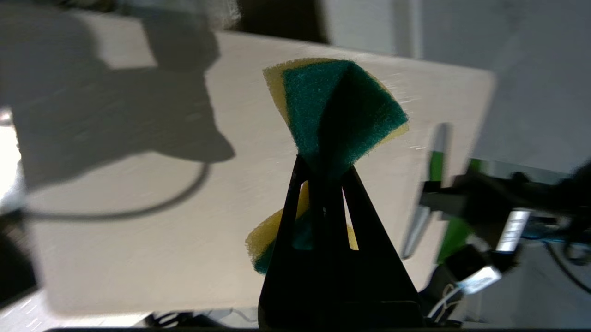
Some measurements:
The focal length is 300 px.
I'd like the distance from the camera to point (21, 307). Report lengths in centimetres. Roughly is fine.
28 centimetres
